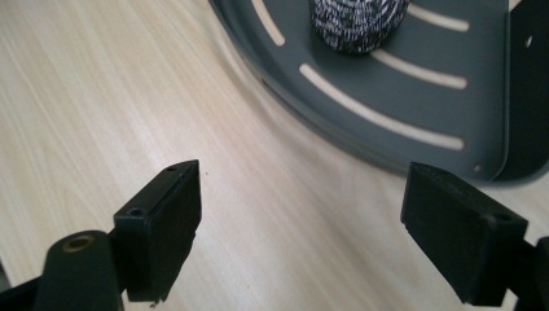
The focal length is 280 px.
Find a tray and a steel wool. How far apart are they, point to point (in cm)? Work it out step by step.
Tray: pixel (414, 97), depth ≈ 18.5 cm
Steel wool: pixel (358, 22), depth ≈ 16.6 cm
Difference in the image plane ≈ 5.9 cm
Depth difference = 18.5 - 16.6 = 1.9 cm
Distance = sqrt(difference in the image plane^2 + depth difference^2) = sqrt(5.9^2 + 1.9^2) = 6.2 cm
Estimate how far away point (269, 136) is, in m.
0.196
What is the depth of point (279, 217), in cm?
18.7
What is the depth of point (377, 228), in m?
0.178
